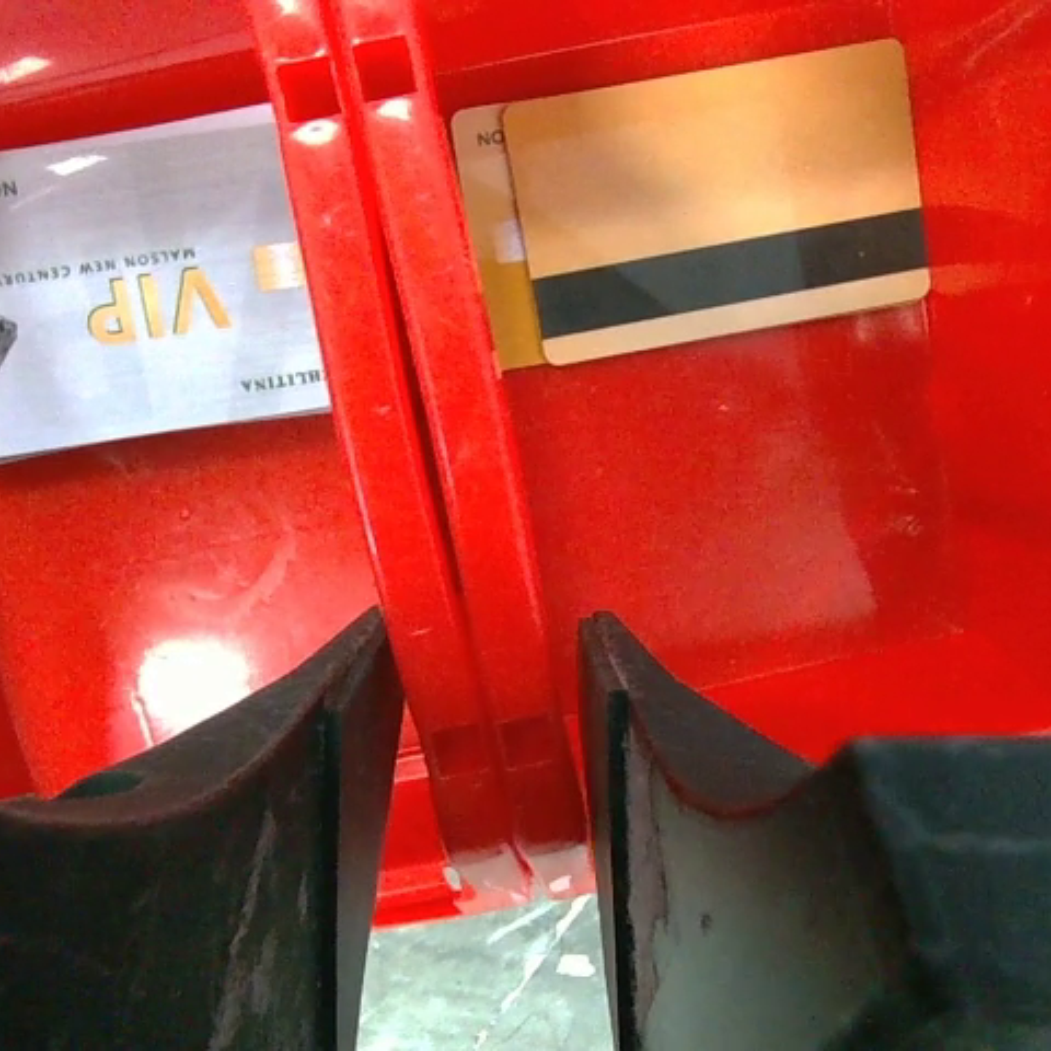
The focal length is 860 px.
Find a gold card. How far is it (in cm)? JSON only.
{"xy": [717, 198], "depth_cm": 17.5}
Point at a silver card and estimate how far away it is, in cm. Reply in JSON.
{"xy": [93, 318], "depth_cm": 16.0}
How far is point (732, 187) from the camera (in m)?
0.17
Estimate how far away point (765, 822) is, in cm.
4.3
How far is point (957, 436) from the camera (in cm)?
19.0
